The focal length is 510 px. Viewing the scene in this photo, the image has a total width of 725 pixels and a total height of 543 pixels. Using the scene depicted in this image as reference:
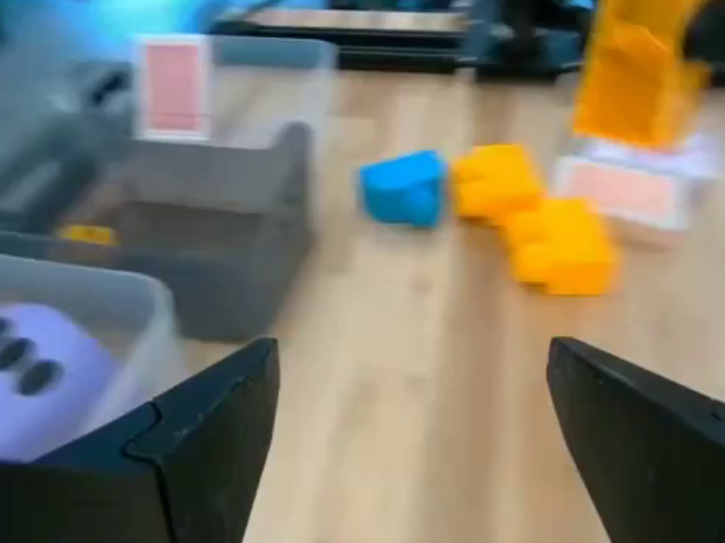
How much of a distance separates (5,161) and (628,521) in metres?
0.394

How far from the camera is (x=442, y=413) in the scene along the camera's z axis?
27.3 centimetres

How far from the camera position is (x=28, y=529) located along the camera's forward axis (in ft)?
0.128

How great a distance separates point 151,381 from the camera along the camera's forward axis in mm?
226

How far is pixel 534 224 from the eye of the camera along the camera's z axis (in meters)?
0.335

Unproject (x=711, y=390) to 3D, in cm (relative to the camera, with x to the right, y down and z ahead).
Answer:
(19.2, 6.5, 27.0)

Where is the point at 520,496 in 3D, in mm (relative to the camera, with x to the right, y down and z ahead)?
(76, 108, 239)

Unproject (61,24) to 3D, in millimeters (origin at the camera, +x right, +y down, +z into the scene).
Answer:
(-1918, -1580, 3266)

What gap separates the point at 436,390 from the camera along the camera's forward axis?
0.283m

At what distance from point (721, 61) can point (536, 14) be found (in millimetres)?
396

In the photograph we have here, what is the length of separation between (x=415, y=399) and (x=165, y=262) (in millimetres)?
152

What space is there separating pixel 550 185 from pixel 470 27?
0.278 meters

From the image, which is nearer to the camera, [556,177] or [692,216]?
[692,216]

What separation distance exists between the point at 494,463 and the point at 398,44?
0.504m

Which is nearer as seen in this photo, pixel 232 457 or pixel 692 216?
pixel 232 457

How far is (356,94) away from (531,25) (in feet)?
0.634

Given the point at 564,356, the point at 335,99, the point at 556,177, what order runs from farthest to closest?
the point at 335,99
the point at 556,177
the point at 564,356

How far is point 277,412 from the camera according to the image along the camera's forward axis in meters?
0.280

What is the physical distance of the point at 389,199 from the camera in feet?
1.217

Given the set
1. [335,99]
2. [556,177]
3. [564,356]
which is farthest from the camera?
[335,99]

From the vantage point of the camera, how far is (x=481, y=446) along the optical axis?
0.258 m

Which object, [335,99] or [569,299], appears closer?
[569,299]

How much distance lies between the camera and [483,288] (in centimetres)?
33.4
